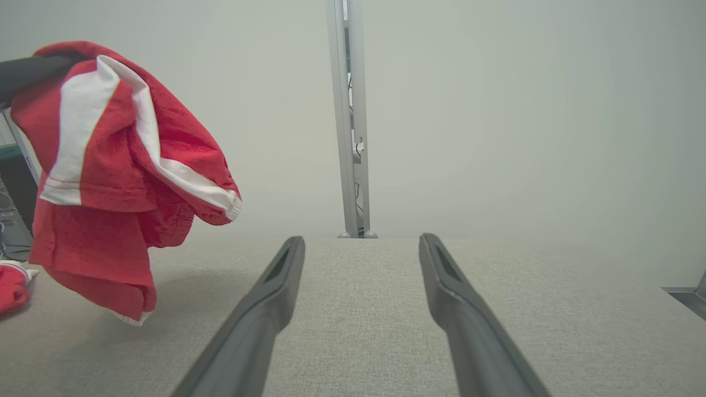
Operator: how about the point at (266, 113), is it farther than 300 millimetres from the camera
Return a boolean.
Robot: True
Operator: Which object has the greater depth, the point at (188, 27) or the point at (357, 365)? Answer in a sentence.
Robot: Depth comparison of the point at (188, 27) and the point at (357, 365): the farther is the point at (188, 27).
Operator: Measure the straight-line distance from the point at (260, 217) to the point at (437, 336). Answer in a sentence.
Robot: distance from the point at (260, 217) to the point at (437, 336) is roughly 651 millimetres
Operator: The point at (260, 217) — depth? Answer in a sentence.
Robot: The point at (260, 217) appears at a camera distance of 806 millimetres.
